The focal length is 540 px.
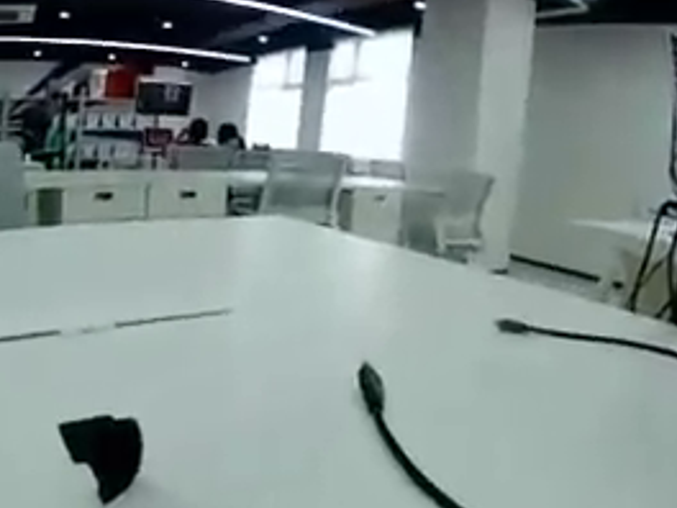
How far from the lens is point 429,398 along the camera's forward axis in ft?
1.16

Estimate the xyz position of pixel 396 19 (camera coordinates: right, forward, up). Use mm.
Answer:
(601, 5590, 2624)

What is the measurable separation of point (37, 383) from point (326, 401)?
0.656 ft

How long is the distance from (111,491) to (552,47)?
18.897 feet

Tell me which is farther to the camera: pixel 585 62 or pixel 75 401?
pixel 585 62

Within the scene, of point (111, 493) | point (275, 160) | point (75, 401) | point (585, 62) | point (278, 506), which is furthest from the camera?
point (585, 62)

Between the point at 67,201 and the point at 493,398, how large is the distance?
223.1 cm

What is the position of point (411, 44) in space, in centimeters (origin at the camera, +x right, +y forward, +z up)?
(75.6, 549.5, 227.1)

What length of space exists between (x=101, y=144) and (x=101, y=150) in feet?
0.18

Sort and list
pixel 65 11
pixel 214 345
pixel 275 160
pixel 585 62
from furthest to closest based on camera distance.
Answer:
pixel 65 11
pixel 585 62
pixel 275 160
pixel 214 345

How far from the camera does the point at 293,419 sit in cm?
31.4

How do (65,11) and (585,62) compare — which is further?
(65,11)

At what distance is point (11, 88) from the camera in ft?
18.58

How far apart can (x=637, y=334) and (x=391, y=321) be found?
277 millimetres

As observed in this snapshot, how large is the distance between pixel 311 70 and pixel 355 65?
52.6 cm

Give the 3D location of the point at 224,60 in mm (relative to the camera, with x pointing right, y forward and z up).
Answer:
(-1417, 6205, 2368)

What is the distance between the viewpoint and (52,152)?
205.67 inches

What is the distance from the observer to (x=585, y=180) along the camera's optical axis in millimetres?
4750

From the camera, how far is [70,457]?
24.3 cm

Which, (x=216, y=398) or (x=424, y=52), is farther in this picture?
(x=424, y=52)

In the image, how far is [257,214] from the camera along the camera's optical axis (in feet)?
8.96

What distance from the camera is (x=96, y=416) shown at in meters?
0.29

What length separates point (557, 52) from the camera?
16.169 feet
